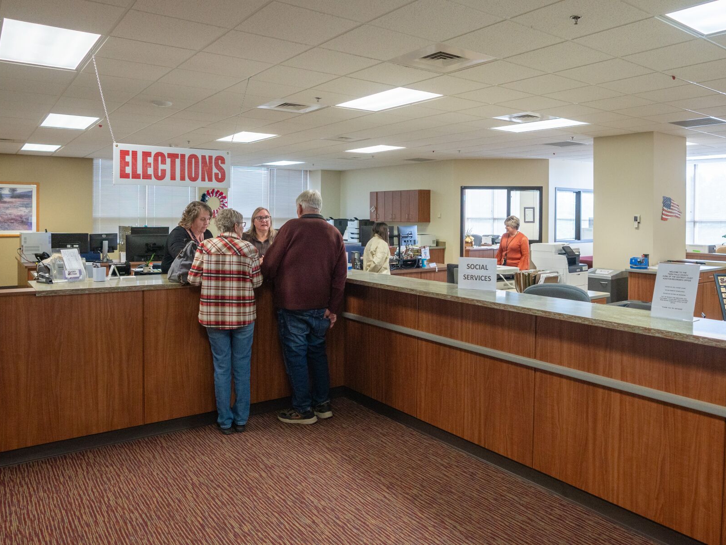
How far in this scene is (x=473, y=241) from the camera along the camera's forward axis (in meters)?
11.7

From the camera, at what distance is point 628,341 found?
247 centimetres

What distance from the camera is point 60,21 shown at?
350 centimetres

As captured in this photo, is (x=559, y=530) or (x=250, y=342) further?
(x=250, y=342)

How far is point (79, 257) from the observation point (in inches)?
145

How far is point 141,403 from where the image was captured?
3.55 meters

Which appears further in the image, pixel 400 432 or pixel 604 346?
pixel 400 432

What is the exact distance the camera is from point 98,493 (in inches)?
112

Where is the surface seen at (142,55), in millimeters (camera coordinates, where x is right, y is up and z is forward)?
(-1659, 1634, 4206)

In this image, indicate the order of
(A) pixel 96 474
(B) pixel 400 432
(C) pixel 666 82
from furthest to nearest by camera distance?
(C) pixel 666 82
(B) pixel 400 432
(A) pixel 96 474

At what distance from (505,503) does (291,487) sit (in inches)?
42.9

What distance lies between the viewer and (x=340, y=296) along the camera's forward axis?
385cm

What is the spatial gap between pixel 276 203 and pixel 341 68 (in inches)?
388

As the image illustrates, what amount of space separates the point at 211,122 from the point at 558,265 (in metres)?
4.79

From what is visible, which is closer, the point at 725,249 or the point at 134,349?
the point at 134,349

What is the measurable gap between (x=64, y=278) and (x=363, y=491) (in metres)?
2.29

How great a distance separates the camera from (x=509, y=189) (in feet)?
37.7

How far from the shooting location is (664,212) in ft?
26.3

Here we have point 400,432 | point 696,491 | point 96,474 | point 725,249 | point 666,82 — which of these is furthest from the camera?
point 725,249

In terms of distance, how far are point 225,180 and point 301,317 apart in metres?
1.94

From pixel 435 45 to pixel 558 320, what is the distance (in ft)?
7.46

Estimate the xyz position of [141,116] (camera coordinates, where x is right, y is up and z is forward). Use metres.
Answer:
(-2.67, 1.88, 6.73)

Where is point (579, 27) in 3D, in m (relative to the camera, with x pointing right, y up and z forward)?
(1.38, 1.56, 3.57)
